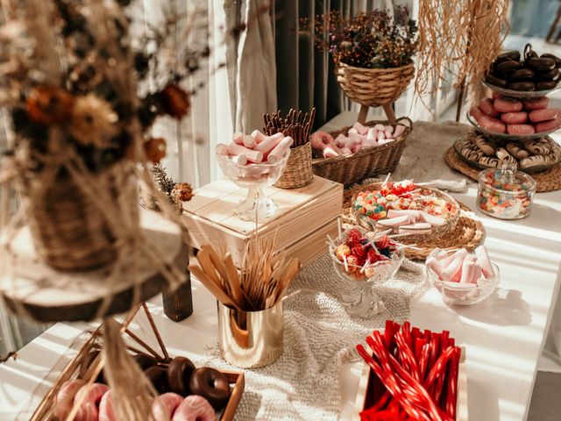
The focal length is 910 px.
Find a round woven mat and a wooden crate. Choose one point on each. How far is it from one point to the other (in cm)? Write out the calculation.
Round woven mat: at (446, 239), depth ≈ 221.2 cm
Wooden crate: at (287, 222), depth ≈ 202.2 cm
Offset in the image plane ≈ 39.0 cm
Depth offset = 221.2 − 202.2 = 19.0 cm
Straight-line distance = √(offset in the image plane² + depth offset²) = √(39.0² + 19.0²) = 43.4 cm
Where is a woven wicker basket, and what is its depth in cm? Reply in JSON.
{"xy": [81, 220], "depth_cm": 128.5}
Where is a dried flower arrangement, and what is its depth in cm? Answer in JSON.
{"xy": [365, 37], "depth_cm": 261.2}
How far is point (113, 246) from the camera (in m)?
1.318
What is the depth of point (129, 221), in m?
1.296
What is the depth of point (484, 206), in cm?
234.2
